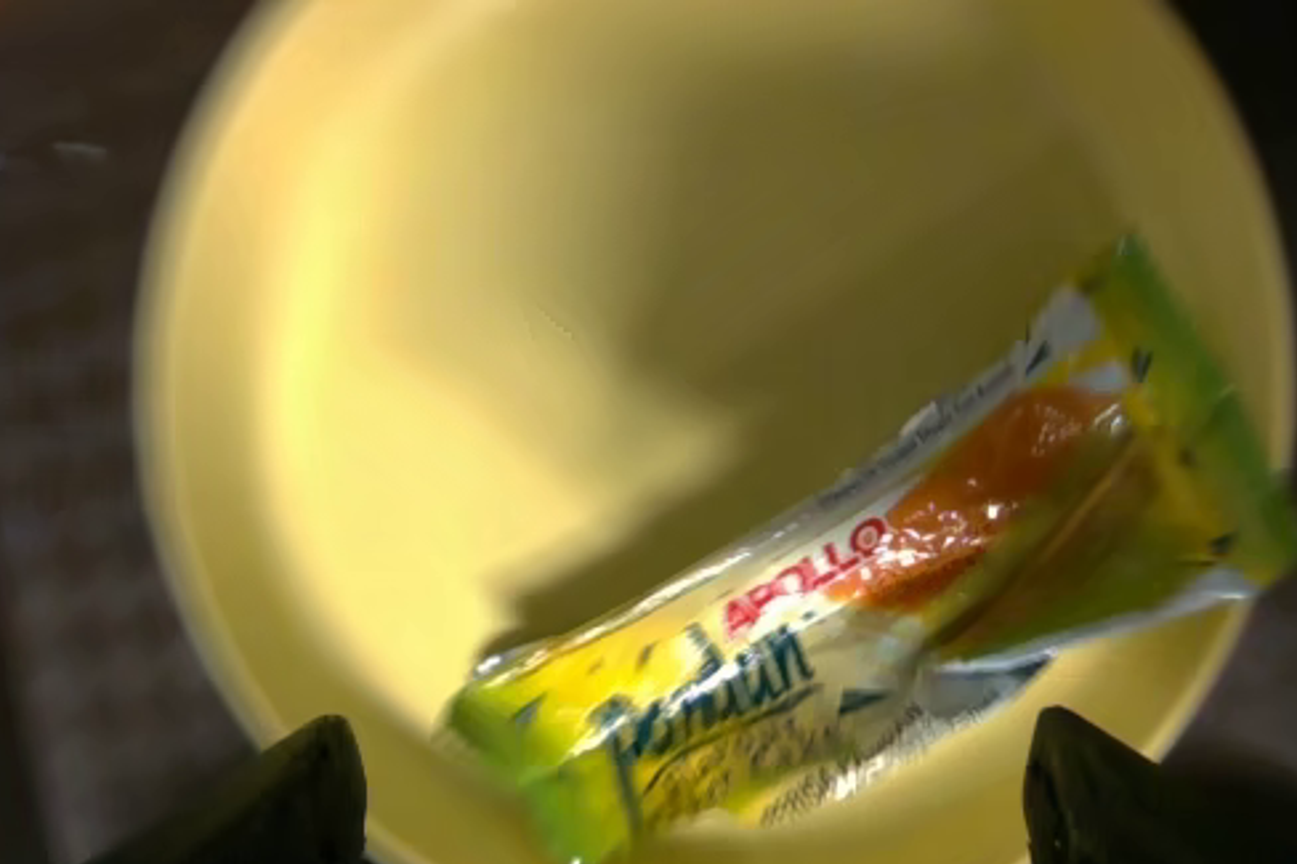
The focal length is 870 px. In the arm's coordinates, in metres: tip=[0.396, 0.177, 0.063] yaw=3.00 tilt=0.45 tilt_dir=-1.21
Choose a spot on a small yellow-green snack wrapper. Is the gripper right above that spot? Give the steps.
Small yellow-green snack wrapper: at (873, 639)
Going straight down, the gripper lands at: (749, 669)
Offset right in the picture ≈ 0.020 m
Offset up in the picture ≈ 0.006 m
Picture right, in the arm's axes = (cos(yaw), sin(yaw)) = (cos(3.00), sin(3.00)) = (-0.990, 0.141)
Picture up, in the arm's axes = (-sin(yaw), cos(yaw)) = (-0.141, -0.990)
Move = offset right · picture right + offset up · picture up = 0.020 · (-0.990, 0.141) + 0.006 · (-0.141, -0.990) = (-0.021, -0.003) m
Goal = tip + move = (0.396, 0.177) + (-0.021, -0.003) = (0.375, 0.174) m
Distance to move = √((-0.021)² + (-0.003)²) = 0.021 m
Lined up (within 0.02 m)? 0.021 ≥ 0.02, so no
